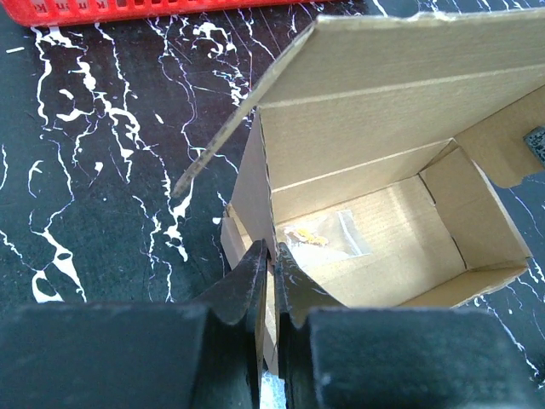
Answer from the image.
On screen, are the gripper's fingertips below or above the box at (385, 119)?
below
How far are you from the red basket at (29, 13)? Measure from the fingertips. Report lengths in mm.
259
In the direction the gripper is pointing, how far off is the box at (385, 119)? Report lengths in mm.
44
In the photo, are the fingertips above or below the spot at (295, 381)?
above
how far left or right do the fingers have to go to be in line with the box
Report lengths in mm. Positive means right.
51
